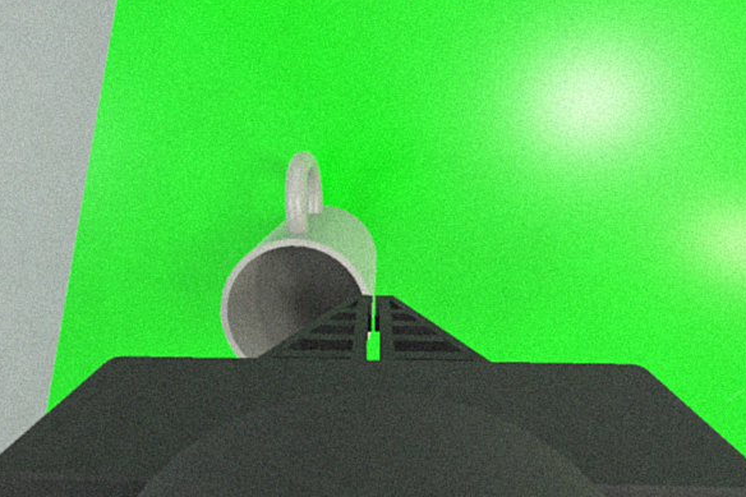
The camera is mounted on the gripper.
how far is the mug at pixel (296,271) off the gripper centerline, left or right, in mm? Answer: Just about 49 millimetres to the left.
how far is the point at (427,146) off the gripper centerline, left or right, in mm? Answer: Just about 33 millimetres to the right.
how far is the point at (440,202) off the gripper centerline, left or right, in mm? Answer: Just about 41 millimetres to the right.
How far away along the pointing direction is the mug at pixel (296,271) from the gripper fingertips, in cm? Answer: I'd say 14.0 centimetres.
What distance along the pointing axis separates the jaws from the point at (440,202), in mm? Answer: Something like 142 millimetres.
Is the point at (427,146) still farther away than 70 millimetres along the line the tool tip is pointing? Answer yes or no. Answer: yes
